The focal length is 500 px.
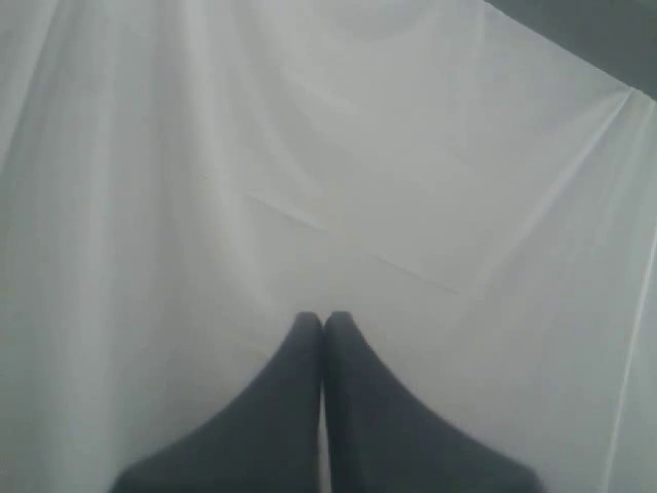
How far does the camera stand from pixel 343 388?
0.082 m

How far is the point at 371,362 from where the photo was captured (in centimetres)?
9.1

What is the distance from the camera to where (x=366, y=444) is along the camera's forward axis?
0.063 metres

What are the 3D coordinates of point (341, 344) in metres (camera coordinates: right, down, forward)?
(0.003, 0.023, 0.097)

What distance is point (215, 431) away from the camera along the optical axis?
0.217 feet

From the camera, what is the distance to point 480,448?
0.064m

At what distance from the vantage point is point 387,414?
7.3cm

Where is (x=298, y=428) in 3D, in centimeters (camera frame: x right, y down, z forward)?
(-0.4, 2.7, 6.8)

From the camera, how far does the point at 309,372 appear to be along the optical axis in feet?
0.287

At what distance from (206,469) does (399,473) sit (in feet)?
0.068

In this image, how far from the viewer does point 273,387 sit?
0.264ft

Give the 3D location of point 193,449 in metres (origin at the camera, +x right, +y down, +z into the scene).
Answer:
(-0.016, 0.027, 0.061)

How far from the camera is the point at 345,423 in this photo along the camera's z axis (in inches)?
2.83
